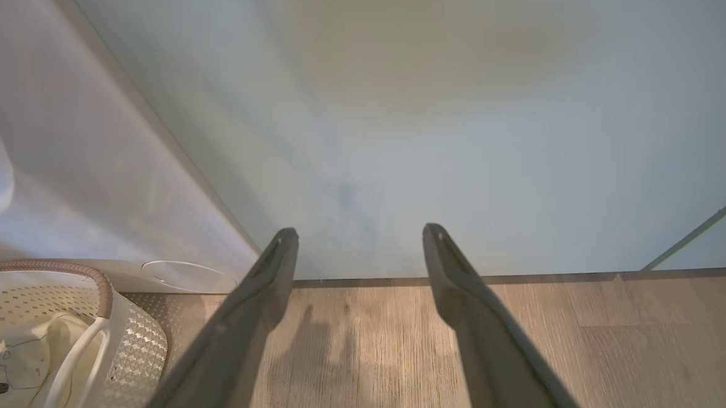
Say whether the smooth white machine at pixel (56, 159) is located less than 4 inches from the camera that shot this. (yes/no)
No.

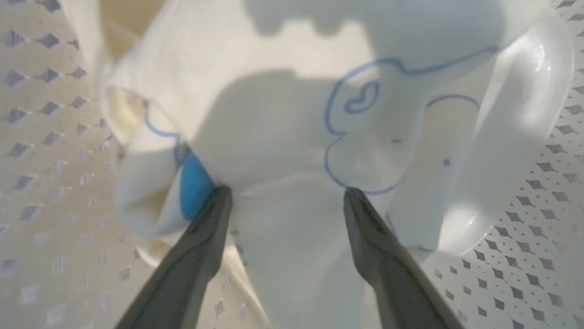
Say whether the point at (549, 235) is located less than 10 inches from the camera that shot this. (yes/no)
Yes.

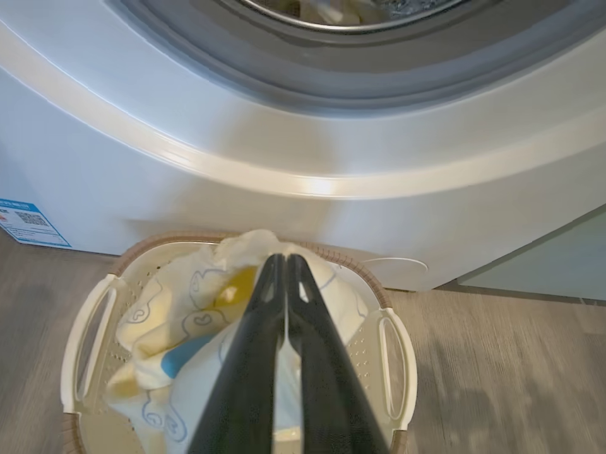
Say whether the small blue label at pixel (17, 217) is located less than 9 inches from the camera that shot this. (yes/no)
No.

